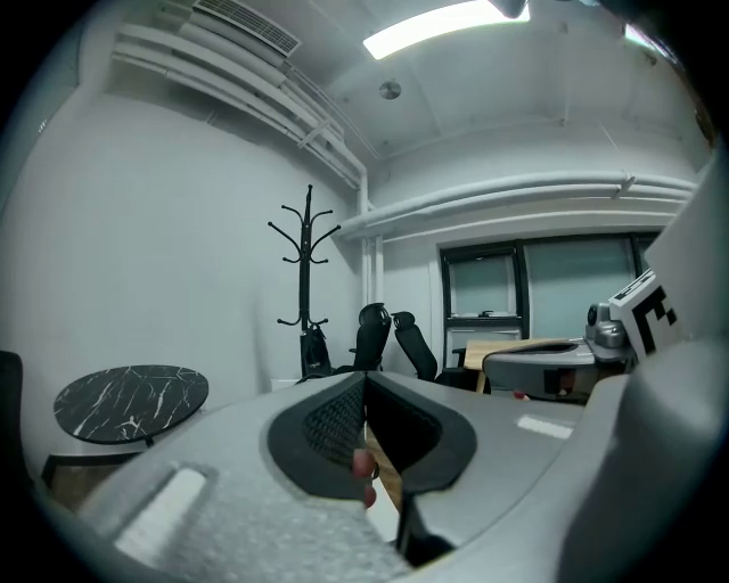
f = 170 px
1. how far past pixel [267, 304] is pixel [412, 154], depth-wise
52 centimeters
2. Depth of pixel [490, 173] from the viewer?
137 centimeters
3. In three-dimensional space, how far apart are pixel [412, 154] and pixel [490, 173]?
103 centimeters
